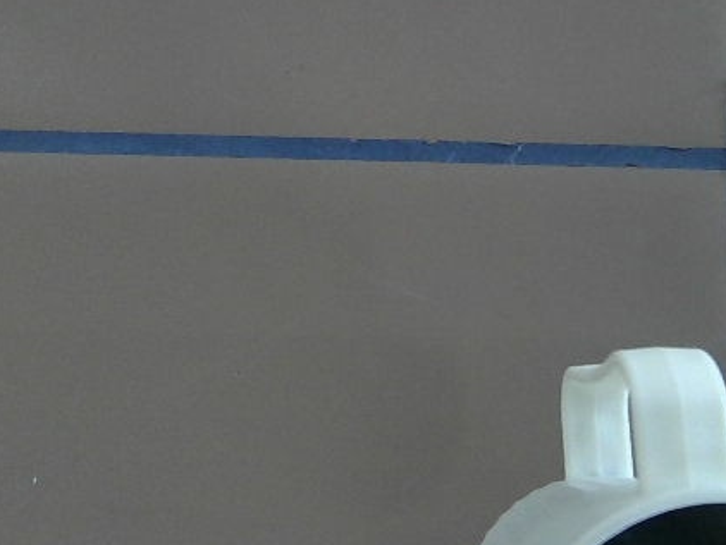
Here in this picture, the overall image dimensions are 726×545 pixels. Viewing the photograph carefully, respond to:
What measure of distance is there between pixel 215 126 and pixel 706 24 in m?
0.22

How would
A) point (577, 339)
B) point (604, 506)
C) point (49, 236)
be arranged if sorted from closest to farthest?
point (604, 506) < point (577, 339) < point (49, 236)

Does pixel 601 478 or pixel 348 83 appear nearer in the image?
pixel 601 478

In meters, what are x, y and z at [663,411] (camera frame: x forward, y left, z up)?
(0.202, -0.078, -0.036)

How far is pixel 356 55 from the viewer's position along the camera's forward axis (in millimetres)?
352

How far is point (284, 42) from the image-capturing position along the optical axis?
35.5 centimetres

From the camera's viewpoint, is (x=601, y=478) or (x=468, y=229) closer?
(x=601, y=478)

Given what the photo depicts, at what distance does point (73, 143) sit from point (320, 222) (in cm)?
11.3

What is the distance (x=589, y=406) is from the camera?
219mm

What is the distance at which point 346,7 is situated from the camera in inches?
13.97

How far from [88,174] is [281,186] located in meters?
0.08

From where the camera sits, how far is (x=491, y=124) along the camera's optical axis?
344 millimetres

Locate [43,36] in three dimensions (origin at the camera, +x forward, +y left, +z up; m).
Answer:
(0.364, 0.140, 0.104)

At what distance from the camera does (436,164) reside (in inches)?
13.53

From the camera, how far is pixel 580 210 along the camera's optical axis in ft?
1.10

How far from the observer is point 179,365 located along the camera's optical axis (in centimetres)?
34.3

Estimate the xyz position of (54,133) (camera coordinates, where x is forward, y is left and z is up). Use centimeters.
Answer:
(35.8, 13.3, 6.1)

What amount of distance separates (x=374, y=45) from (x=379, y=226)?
0.08m

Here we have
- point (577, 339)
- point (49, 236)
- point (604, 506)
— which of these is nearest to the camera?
point (604, 506)

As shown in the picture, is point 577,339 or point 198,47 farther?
point 198,47

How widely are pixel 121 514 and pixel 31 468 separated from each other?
0.04 m

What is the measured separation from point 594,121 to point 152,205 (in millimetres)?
194

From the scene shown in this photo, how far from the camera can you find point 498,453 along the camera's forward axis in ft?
1.07
